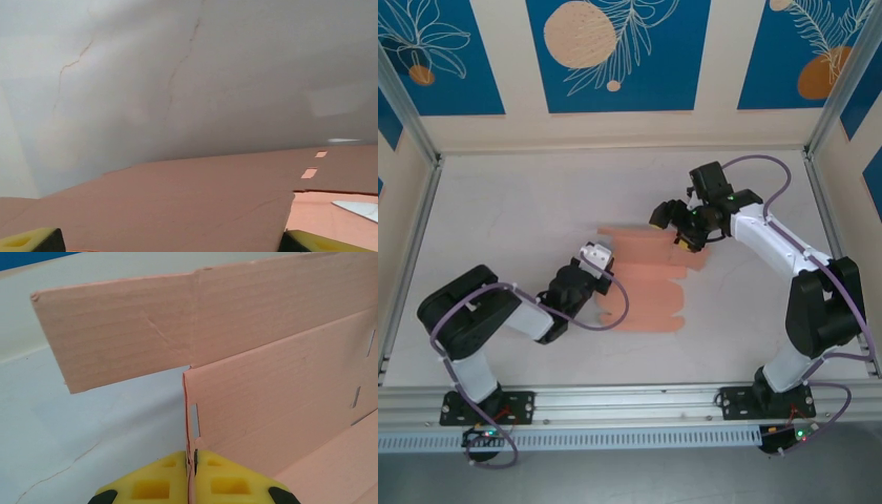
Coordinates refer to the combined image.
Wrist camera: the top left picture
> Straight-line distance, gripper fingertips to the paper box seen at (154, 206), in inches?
1.9 inches
